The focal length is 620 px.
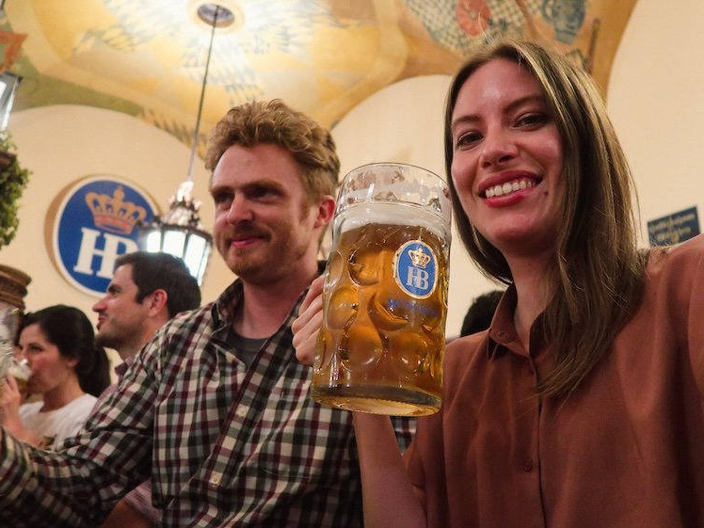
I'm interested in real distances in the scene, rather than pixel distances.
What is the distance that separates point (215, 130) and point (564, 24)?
12.2ft

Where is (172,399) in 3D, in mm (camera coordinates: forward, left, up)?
(1380, 389, -295)

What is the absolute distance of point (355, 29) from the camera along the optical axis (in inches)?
236

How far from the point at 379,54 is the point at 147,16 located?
2.33m

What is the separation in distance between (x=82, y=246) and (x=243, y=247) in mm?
6049

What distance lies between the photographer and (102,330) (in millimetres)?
3214

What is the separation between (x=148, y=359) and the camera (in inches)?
60.1

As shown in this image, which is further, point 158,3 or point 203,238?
point 158,3

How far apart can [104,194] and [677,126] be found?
5898 millimetres

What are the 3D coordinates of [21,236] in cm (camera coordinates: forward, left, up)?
(660, 340, 28)

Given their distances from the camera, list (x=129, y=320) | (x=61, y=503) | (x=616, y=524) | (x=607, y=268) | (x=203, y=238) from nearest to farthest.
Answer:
1. (x=616, y=524)
2. (x=607, y=268)
3. (x=61, y=503)
4. (x=129, y=320)
5. (x=203, y=238)

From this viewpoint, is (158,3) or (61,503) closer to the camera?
(61,503)

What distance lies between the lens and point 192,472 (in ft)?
4.22

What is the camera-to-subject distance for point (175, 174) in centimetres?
773

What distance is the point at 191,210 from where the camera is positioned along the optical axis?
14.0ft

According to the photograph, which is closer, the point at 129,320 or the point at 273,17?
the point at 129,320

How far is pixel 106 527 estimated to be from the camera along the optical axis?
1.46 meters

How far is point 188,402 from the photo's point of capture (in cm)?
136

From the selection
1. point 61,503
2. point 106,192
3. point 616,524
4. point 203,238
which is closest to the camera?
point 616,524

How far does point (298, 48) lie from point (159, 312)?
13.6 ft

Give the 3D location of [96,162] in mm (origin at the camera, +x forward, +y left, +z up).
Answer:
(7275, 2907, 1159)

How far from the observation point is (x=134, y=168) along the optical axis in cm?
749

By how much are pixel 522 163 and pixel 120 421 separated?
102 cm
